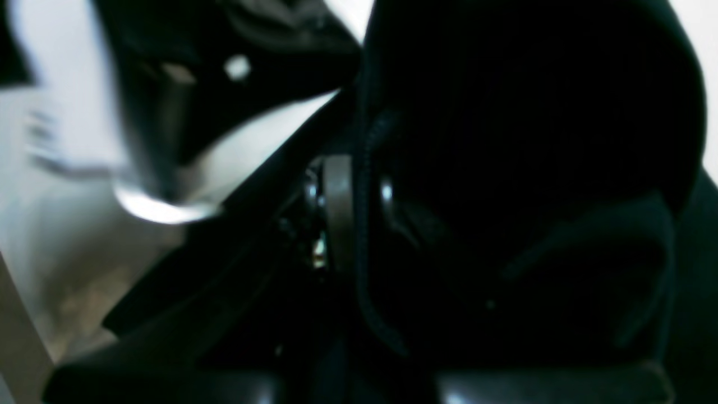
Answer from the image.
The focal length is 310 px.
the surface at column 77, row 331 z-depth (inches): 6.9
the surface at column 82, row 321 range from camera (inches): 6.9
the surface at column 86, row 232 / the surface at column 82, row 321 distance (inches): 2.0
